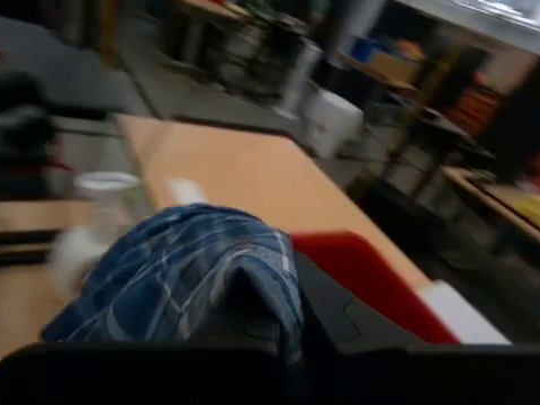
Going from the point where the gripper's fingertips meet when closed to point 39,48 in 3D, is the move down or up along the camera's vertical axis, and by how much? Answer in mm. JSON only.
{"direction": "up", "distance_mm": 498}

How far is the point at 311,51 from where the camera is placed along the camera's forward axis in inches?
161.03

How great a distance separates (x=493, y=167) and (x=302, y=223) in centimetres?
216.7

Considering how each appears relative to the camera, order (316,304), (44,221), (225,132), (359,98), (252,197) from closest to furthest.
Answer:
(316,304) < (44,221) < (252,197) < (225,132) < (359,98)

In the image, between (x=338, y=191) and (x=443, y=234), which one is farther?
(x=443, y=234)

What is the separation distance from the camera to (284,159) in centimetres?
138.2

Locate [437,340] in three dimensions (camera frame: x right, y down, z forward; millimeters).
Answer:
(260, 215, 582)

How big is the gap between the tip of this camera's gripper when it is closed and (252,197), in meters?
0.97

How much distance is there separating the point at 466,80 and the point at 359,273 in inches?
89.12

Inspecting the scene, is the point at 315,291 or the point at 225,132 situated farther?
the point at 225,132

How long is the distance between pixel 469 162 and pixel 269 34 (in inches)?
113.48

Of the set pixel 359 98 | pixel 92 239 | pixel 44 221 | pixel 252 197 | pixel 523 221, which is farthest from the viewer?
pixel 359 98

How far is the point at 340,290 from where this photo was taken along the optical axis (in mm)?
80

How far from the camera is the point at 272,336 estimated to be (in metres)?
0.06

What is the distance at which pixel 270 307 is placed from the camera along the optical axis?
2.79 inches

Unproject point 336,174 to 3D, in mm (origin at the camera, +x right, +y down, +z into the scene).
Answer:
(617, -256, 3453)

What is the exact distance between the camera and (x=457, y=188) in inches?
89.26

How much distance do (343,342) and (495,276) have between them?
8.080 feet

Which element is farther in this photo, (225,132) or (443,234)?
(443,234)

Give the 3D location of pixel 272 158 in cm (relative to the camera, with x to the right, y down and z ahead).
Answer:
(0.8, -16.3, 135.2)

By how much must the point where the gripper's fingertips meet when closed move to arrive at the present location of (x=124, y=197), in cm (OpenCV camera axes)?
(-22.7, -2.7, 43.5)

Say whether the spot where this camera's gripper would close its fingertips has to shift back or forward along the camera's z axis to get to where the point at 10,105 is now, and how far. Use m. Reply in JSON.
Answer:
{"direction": "forward", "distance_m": 0.159}

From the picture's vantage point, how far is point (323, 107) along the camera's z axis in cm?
349.5

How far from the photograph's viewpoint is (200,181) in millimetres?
1039

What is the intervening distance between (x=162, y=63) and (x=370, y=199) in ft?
10.64

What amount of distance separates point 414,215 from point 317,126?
164.6cm

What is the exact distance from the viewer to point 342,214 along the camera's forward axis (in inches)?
47.61
